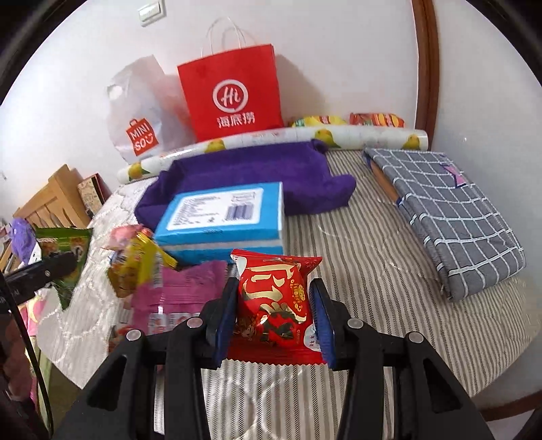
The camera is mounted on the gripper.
Prompt: Of the point at (x=196, y=88) and the point at (x=213, y=279), which one is farther from the camera? Reply in plain English.
Response: The farther one is the point at (x=196, y=88).

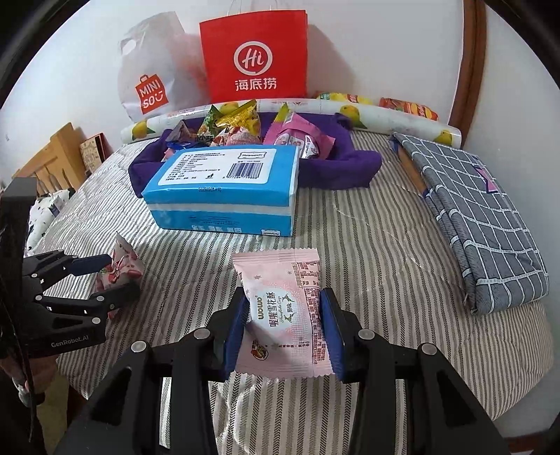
Prompt: Of the point at (x=307, y=278) and the point at (x=426, y=318), which one is farther from the camera? Reply in plain English.
Response: The farther one is the point at (x=426, y=318).

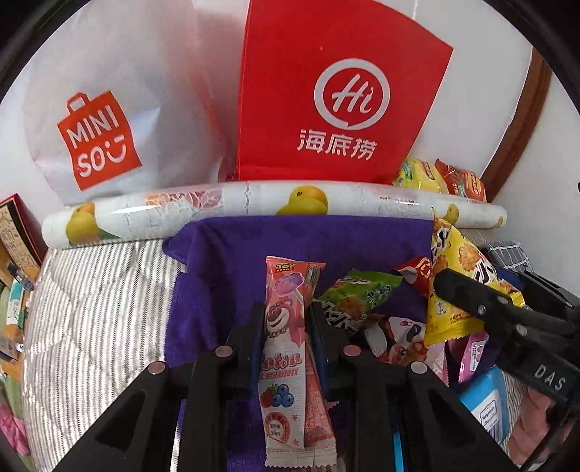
Prompt: Of the point at (x=419, y=277) and the point at (x=422, y=143), which one is farther from the camera? Reply in plain English.
Response: The farther one is the point at (x=422, y=143).

